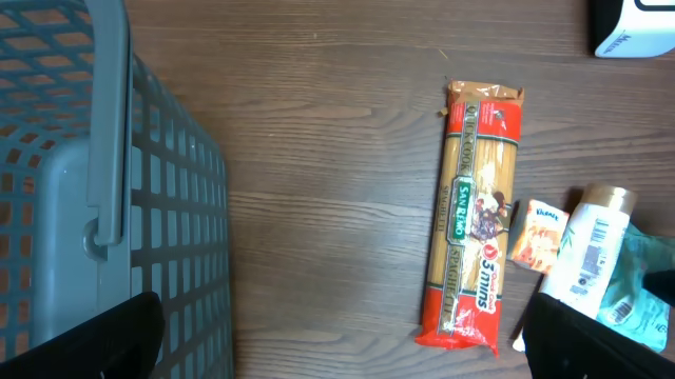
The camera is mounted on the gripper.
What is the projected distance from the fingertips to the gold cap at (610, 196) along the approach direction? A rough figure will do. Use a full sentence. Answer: In the gripper's forward direction, the gap from the tips to the gold cap at (610, 196) measures 26 cm.
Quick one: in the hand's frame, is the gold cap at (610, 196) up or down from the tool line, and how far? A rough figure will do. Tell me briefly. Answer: Move the gripper 10 cm down.
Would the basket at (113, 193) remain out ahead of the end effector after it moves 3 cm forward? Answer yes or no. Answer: Yes
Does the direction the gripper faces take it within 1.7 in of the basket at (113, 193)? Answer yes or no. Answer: No
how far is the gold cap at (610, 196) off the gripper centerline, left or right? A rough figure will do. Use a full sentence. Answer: To be in line with the gold cap at (610, 196), the fingertips should slide 30 cm to the right.
